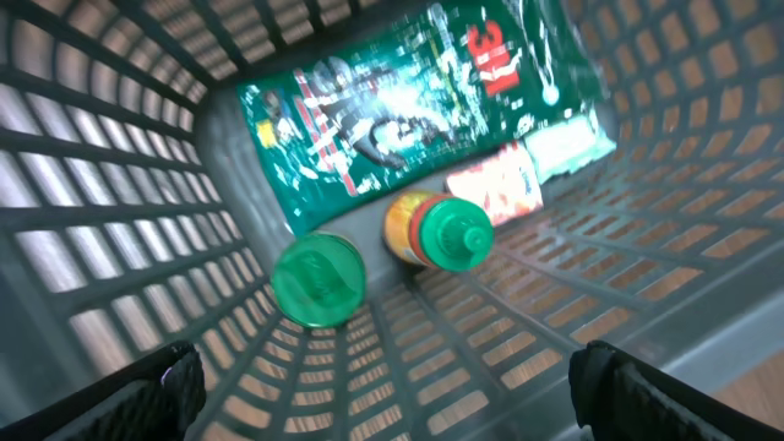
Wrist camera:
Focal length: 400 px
To get my fingers lined up with the bottle at x=436, y=226, which way and how far do I move sideways?

Right: 1.1 inches.

Measure the gap from the fingertips to the green lid at x=320, y=277.

7.5 inches.

What's the camera depth reading for the bottle at x=436, y=226?

9.4 inches.

